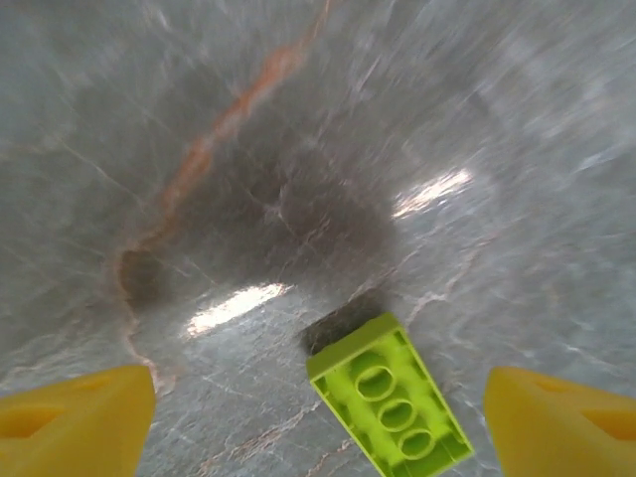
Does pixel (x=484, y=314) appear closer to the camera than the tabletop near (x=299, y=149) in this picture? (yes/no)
No.

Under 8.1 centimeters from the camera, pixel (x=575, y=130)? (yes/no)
No.

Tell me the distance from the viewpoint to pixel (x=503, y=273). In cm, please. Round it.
Roughly 13 centimeters.

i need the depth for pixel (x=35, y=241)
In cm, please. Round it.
Roughly 10 centimeters.

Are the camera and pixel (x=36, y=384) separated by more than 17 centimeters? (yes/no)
No.

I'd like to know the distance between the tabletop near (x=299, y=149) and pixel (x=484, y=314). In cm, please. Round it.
Roughly 9 centimeters.

